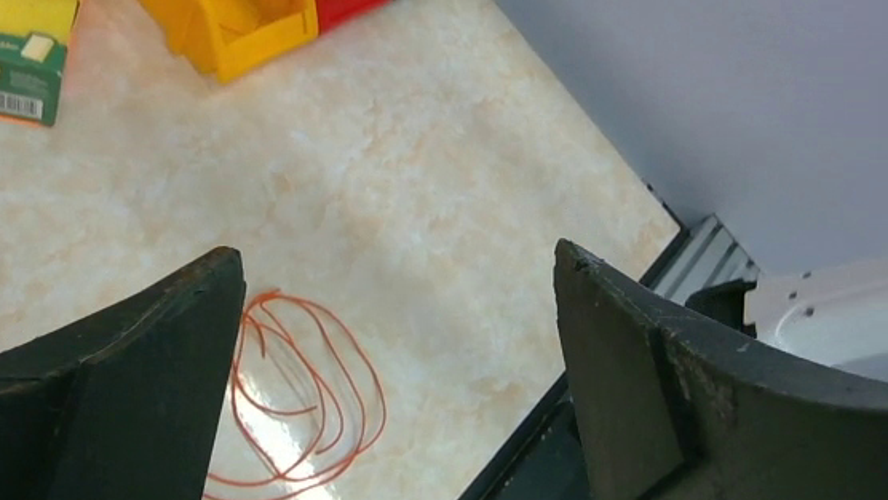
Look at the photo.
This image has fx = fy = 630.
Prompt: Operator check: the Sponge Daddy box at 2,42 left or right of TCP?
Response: Left, no doubt.

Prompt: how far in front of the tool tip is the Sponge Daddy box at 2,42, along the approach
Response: Roughly 23.5 cm.

